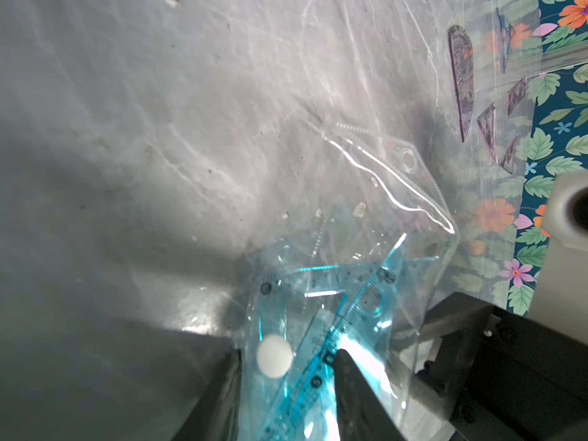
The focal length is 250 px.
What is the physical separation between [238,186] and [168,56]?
4.1 centimetres

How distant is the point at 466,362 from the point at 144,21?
20.1cm

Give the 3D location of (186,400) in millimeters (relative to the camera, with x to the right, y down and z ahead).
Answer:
(-36, 57, 82)

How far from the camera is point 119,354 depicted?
0.068 metres

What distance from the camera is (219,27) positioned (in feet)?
0.263

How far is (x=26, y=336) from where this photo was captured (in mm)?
56

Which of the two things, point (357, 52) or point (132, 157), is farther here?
point (357, 52)

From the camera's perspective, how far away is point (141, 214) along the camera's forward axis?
0.070m

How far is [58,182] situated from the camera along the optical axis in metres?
0.058

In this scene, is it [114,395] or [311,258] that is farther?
[311,258]

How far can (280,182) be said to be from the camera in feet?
0.330

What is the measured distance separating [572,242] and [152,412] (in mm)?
182

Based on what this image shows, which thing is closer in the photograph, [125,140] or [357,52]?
[125,140]

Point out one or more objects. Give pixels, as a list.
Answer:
- white snap button (274, 355)

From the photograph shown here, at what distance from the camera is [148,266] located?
72mm

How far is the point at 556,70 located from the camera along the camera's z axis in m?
0.610

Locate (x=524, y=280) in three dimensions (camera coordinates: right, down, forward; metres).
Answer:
(0.507, 0.124, 0.545)

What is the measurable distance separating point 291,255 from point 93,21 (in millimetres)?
89
